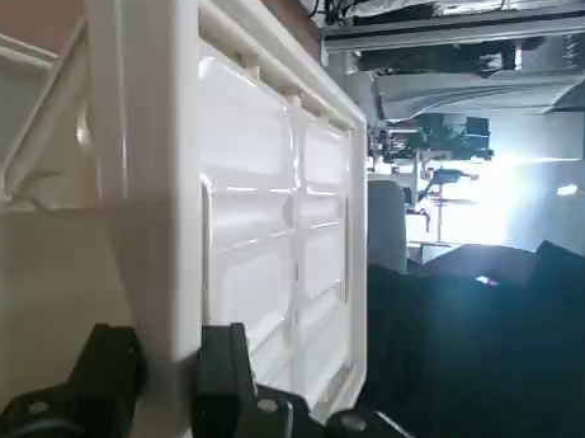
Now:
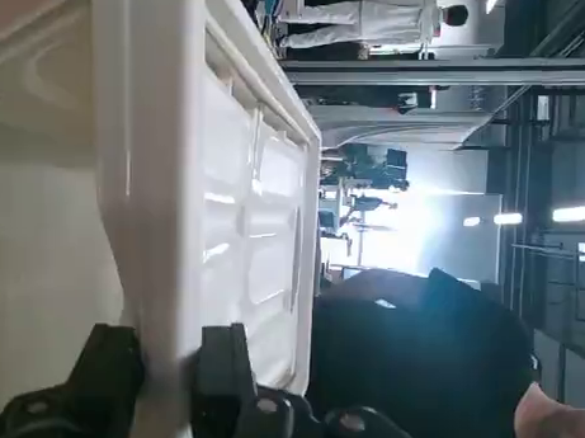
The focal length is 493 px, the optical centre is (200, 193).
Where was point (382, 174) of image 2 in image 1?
[462, 144]
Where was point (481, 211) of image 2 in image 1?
[578, 178]
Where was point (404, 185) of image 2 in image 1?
[487, 155]
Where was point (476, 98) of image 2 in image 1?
[570, 54]
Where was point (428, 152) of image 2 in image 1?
[514, 118]
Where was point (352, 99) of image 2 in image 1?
[426, 67]
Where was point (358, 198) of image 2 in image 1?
[436, 171]
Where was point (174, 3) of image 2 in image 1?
moved
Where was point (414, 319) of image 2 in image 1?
[521, 296]
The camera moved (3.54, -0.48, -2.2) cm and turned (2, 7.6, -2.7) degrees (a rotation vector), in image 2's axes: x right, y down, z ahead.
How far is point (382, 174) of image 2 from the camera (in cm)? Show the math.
In image 1: (462, 144)
Lens distortion: small
Without the rotation = (462, 144) rotated by (-2, -7.6, 2.7) degrees = (384, 174)
Shift in x = 384 - 382 = 2 px, too small to triangulate
Estimated depth ≈ 616.2 cm
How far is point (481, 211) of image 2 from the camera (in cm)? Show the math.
In image 1: (578, 178)
Lens distortion: small
Without the rotation = (578, 178) rotated by (-2, -7.6, 2.7) degrees = (483, 211)
Shift in x = 483 - 481 = 2 px, too small to triangulate
Estimated depth ≈ 570.6 cm
